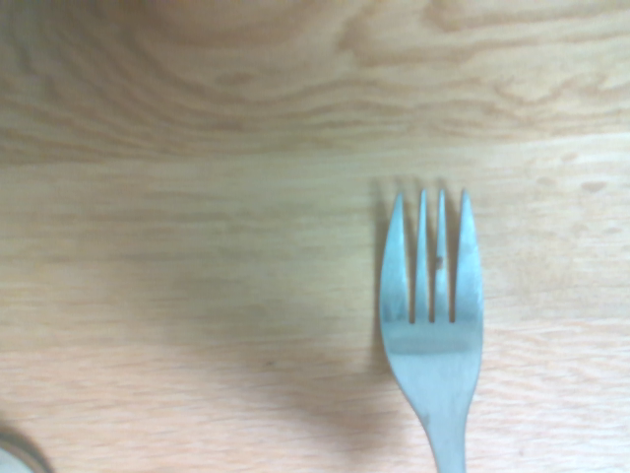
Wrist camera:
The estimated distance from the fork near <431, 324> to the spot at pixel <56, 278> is 10.2 cm.
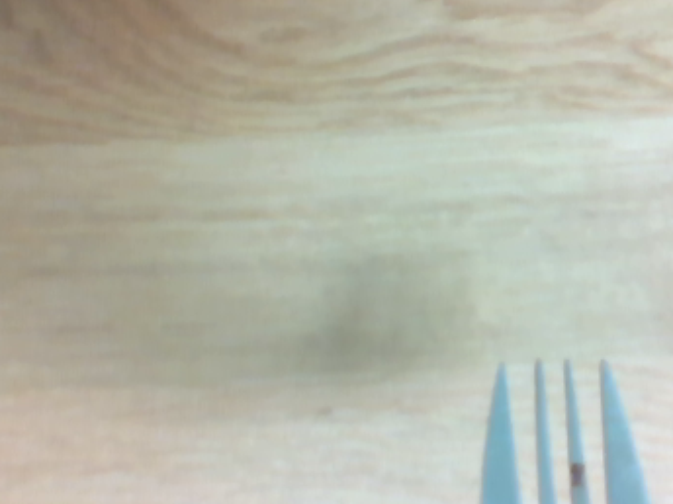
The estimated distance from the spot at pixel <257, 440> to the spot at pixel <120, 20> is 9.0 cm.
